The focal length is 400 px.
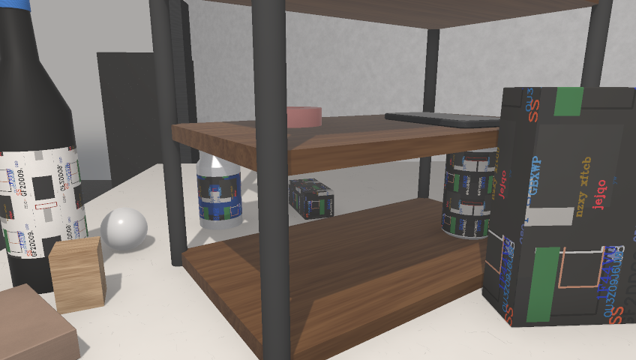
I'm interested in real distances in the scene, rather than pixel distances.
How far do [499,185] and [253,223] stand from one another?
381mm

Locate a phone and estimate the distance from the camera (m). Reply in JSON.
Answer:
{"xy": [445, 121], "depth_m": 0.424}

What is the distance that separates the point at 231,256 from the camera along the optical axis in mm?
468

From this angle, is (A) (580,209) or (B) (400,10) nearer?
(A) (580,209)

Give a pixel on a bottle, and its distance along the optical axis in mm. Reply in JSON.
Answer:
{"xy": [219, 193], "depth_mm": 592}

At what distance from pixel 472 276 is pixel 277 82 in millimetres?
307

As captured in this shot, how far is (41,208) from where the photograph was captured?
0.399m

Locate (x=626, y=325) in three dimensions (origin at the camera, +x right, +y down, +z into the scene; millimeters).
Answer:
(281, 133, 361)

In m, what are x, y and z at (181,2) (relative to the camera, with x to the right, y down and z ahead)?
(-0.638, -0.827, 1.848)

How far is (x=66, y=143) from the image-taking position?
1.349ft

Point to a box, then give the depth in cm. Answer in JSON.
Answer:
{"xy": [311, 199], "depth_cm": 64.6}

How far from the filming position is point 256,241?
51.2 centimetres

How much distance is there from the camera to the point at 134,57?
2566mm

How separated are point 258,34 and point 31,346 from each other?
0.275m

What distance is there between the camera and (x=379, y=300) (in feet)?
1.216

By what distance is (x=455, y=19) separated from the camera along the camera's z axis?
568 mm

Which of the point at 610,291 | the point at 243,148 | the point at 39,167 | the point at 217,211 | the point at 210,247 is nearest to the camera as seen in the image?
the point at 243,148

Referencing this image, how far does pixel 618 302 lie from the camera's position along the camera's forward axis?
0.358 metres

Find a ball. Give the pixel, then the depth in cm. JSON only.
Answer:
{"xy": [124, 229], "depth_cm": 49.9}

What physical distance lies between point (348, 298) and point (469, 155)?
0.810ft

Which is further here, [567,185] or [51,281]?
[51,281]
